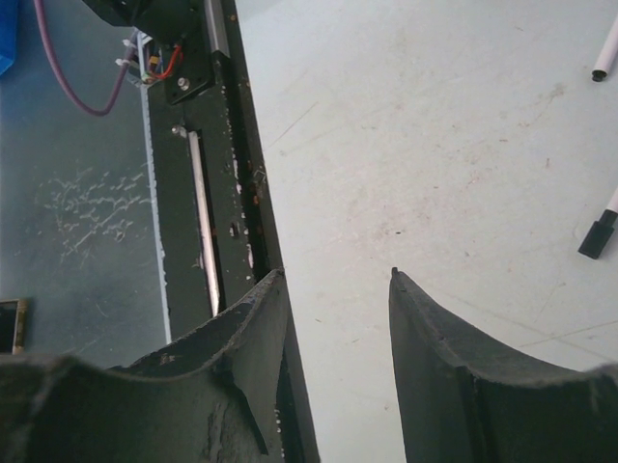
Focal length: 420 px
Operator: how far away is the spot at pixel (597,63) from the spot at pixel (521,233)
Use cm. Reply in plain English.
Robot: The distance is about 13.3 centimetres.
Operator: what's the real distance the spot at pixel (17,313) to the spot at pixel (438,329)
Use cm. Reply in plain English.
Robot: Somewhere around 67.0 centimetres.
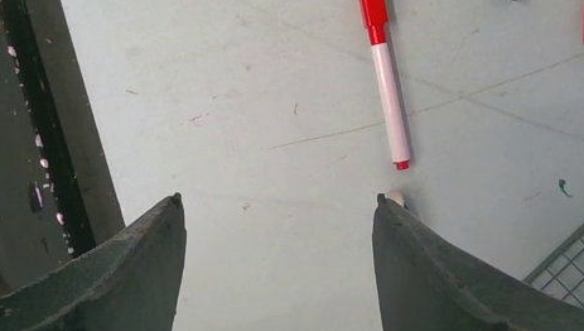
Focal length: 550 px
Operator: how far away is the spot at pixel (331,29) from the spot at pixel (102,239)
Use cm. Reply in plain English.
Robot: The distance is about 18.1 centimetres.
Operator: what's the real distance the spot at pixel (300,116) to the spot at pixel (184,63)
Use cm. Reply in plain English.
Robot: Somewhere around 7.3 centimetres.
